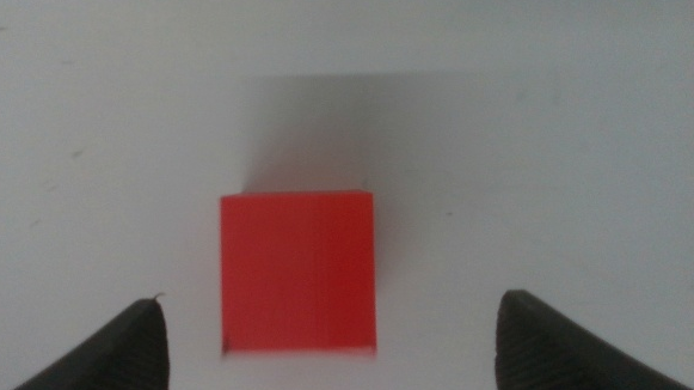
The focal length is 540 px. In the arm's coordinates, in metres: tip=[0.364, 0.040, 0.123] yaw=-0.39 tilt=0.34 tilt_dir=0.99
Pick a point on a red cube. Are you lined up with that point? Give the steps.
Red cube: pixel (299, 270)
Going straight down, the gripper lands at: (313, 287)
Offset right in the picture ≈ -0.005 m
Offset up in the picture ≈ 0.006 m
Picture right, in the arm's axes = (cos(yaw), sin(yaw)) = (cos(-0.39), sin(-0.39)) = (0.925, -0.380)
Picture up, in the arm's axes = (-sin(yaw), cos(yaw)) = (0.380, 0.925)
Move = offset right · picture right + offset up · picture up = -0.005 · (0.925, -0.380) + 0.006 · (0.380, 0.925) = (-0.002, 0.007) m
Goal = tip + move = (0.364, 0.040) + (-0.002, 0.007) = (0.362, 0.047) m
Distance to move = √((-0.002)² + 0.007²) = 0.007 m
Lined up (within 0.02 m)? 0.007 < 0.02, so yes
